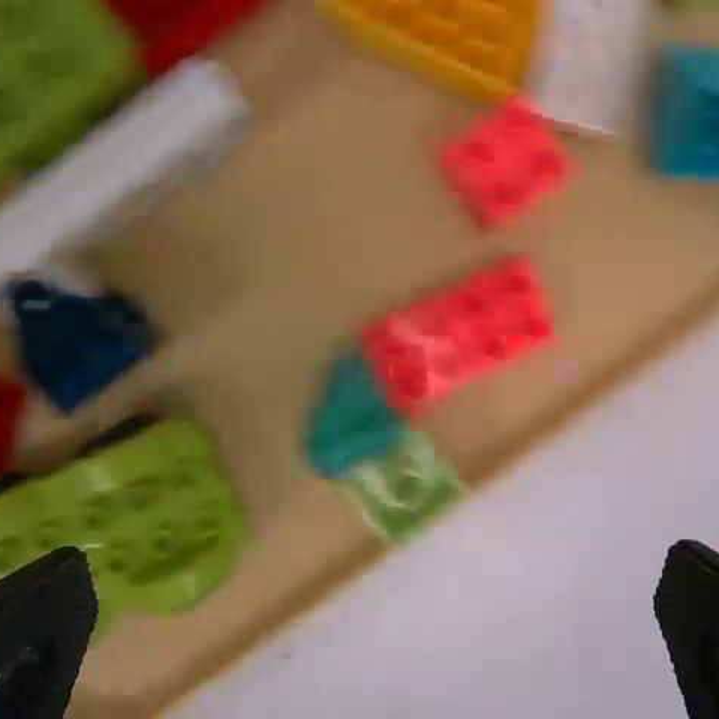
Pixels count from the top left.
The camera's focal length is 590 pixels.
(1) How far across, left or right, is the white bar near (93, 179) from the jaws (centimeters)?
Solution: From here, 7.7 centimeters left.
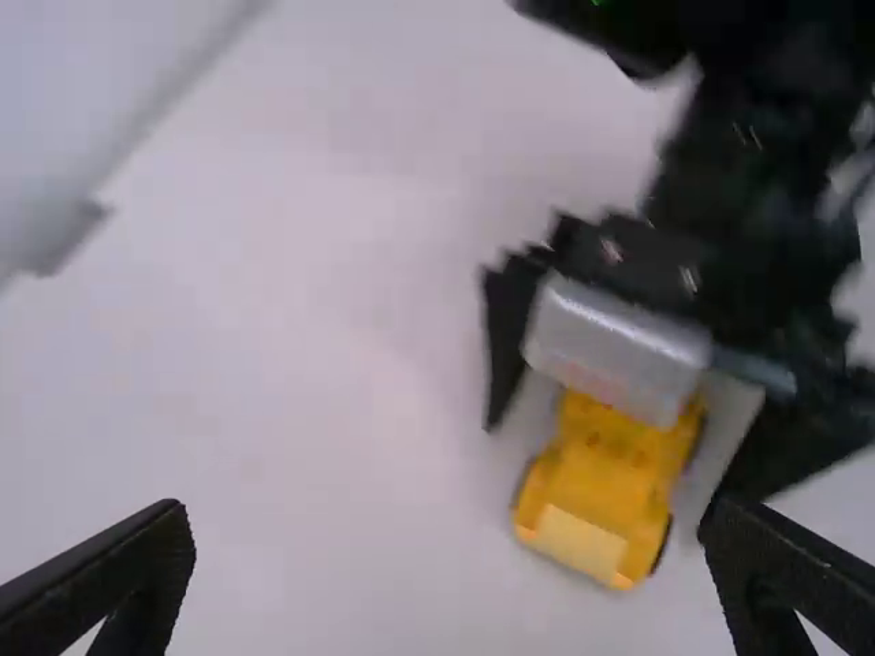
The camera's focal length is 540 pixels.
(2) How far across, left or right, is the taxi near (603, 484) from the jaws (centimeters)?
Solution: From here, 6.1 centimeters right.
